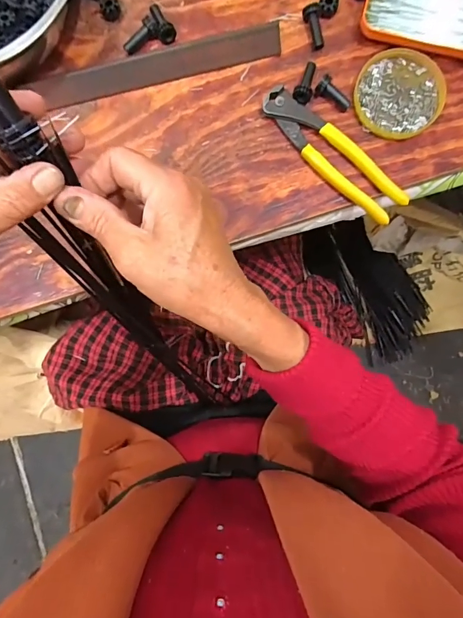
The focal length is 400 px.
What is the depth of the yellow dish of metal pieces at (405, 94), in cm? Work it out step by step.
Edges: (353, 94), (446, 94)
Physical size parallel to the image plane ~ 9.1 cm
Size in the image = 446 - 353 = 93 px
Depth = focal length * physical size / size in the image = 400 * 9.1 / 93 = 39.1 cm
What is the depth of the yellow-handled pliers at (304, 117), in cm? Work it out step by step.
Edges: (265, 96), (388, 218)
Physical size parallel to the image plane ~ 16.5 cm
Size in the image = sqrt((388 - 265)**2 + (218 - 96)**2) = 173 px
Depth = focal length * physical size / size in the image = 400 * 16.5 / 173 = 38.2 cm
